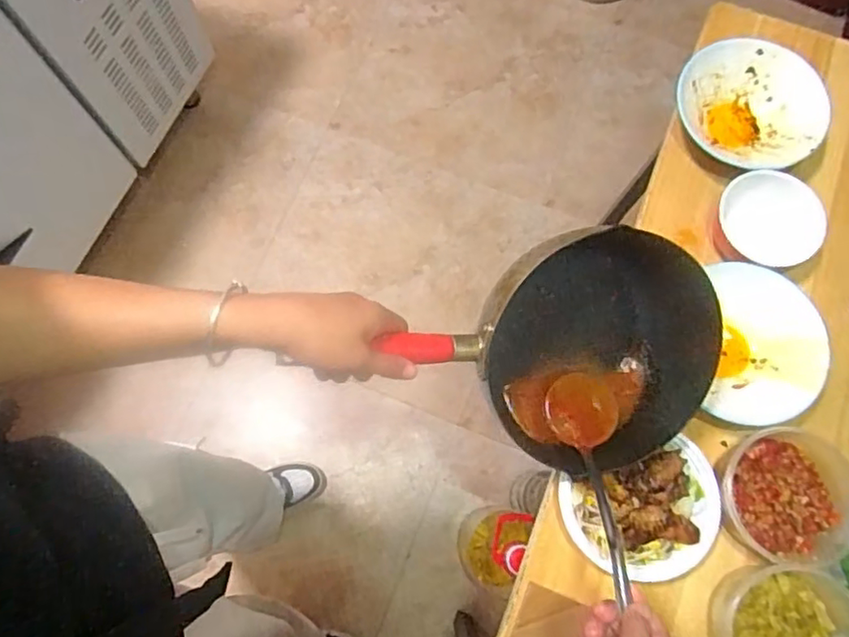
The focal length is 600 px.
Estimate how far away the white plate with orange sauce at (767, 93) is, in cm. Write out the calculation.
Opposite edges: (675, 105), (831, 105)
Actual span ≈ 18.9 cm
Span in pixels = 831 - 675 = 156 px
Distance = focal length * actual span / span in pixels = 600 * 18.9 / 156 = 72.7 cm
